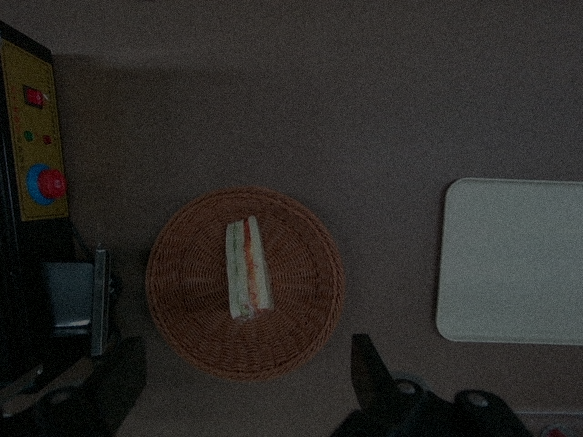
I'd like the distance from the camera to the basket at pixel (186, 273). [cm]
56.5
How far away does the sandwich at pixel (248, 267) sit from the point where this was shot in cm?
47.6
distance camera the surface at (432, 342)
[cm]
58.1
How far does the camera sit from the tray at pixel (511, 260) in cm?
56.6
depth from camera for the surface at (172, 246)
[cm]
53.6
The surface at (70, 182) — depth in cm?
56.5
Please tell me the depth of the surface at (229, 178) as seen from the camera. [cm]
56.3
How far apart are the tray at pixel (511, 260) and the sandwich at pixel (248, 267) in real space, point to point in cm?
42.2
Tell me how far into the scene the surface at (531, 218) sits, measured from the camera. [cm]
56.1
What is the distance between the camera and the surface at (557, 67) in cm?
54.6
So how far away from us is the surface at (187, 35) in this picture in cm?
54.6
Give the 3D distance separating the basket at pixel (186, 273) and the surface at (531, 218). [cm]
55.9
